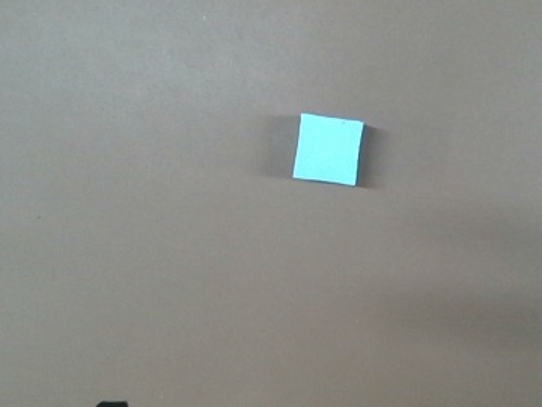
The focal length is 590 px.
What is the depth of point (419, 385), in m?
0.631
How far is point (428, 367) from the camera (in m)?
0.628
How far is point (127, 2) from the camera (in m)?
0.582
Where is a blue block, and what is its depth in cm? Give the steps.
Position in the image: (328, 142)
Edge pixels: (324, 182), (332, 117)
Size in pixels = sqrt((332 - 324)^2 + (182 - 117)^2) = 65 px
Real size: about 5.9 cm
Depth = focal length * real size / size in pixels = 590 * 5.9 / 65 = 53.6 cm
